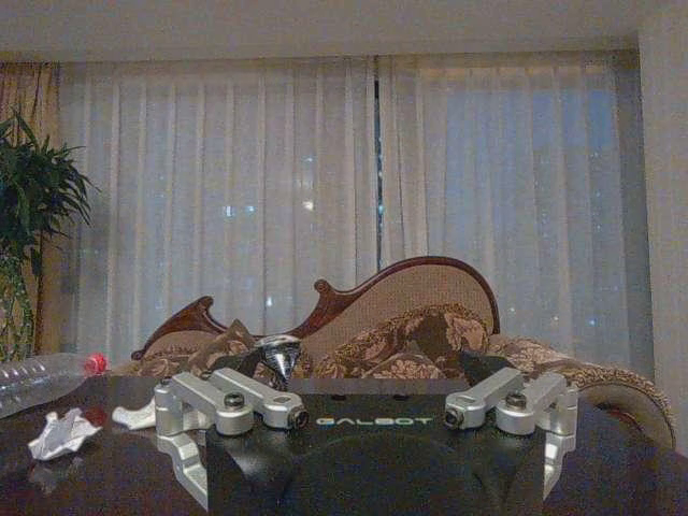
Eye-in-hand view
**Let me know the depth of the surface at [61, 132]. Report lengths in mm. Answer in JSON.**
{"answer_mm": 2736}

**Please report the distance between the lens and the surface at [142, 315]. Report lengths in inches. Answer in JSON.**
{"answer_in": 104.6}

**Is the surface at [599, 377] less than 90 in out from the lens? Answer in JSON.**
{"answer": true}

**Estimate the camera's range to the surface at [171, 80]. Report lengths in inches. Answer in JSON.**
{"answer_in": 107.7}

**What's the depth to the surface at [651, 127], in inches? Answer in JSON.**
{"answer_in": 81.2}

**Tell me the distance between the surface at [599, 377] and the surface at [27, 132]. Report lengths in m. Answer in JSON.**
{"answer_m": 2.560}

